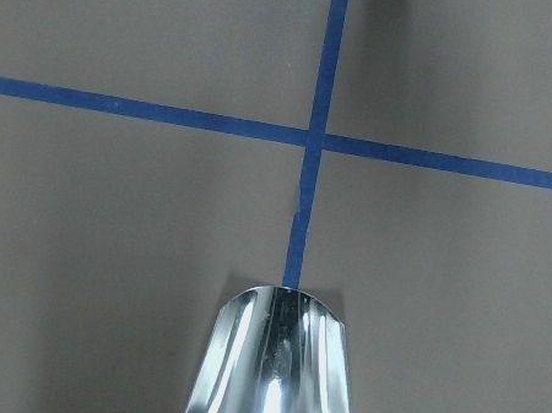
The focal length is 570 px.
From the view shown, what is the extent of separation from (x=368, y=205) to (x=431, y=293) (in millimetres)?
65

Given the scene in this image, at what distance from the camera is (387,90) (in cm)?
33.9

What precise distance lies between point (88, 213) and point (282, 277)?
4.69 inches

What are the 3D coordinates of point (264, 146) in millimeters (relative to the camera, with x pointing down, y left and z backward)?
(-36, 7, -337)

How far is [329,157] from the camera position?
1.107 ft

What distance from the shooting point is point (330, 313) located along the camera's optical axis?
32.8 centimetres

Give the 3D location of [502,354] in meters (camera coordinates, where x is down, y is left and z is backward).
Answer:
(0.089, -0.136, -0.336)

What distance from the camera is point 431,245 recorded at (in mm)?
337

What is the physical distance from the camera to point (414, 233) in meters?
0.337

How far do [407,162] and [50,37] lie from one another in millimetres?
223

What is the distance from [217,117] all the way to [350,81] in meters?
0.082

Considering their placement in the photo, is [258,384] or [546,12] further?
[546,12]

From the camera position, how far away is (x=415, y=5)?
13.40 inches

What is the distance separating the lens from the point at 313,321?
32.3 centimetres

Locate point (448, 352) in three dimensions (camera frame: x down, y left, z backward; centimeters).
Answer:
(8.7, -10.3, -33.6)

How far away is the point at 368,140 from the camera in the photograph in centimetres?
33.8

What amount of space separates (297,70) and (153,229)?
127 mm

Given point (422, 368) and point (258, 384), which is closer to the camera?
point (258, 384)

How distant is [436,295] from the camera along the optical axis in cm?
33.6

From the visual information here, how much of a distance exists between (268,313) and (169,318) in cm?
5.9
